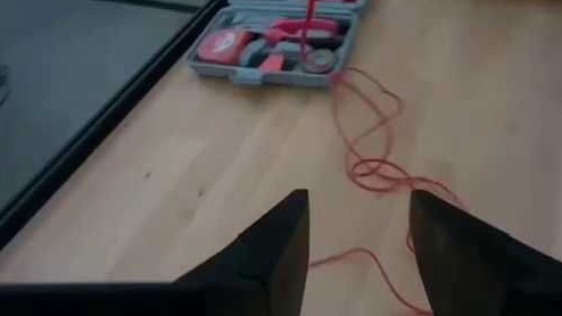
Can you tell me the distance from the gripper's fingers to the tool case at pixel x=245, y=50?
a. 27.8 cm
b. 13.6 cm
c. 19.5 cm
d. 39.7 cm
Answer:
d. 39.7 cm
